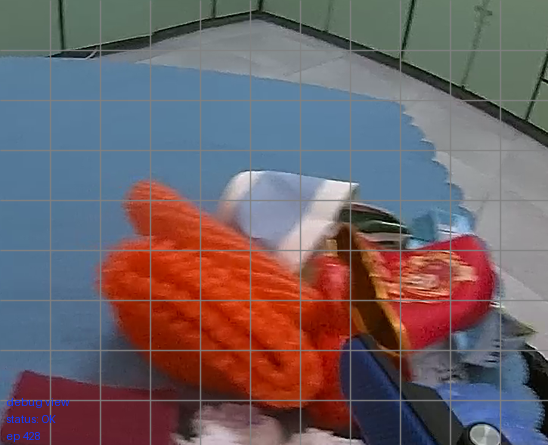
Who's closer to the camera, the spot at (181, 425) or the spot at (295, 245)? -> spot at (181, 425)
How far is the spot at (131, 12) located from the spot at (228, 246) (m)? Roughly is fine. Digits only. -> 1.97
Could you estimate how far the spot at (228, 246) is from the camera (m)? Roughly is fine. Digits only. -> 0.24
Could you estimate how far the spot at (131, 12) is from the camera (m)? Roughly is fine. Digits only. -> 1.86
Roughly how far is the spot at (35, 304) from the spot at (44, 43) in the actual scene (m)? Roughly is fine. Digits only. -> 1.73
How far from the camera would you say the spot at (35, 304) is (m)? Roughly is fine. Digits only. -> 0.25
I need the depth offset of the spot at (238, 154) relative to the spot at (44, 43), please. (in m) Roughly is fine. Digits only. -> -1.18
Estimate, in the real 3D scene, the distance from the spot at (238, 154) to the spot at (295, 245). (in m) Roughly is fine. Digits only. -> 0.16
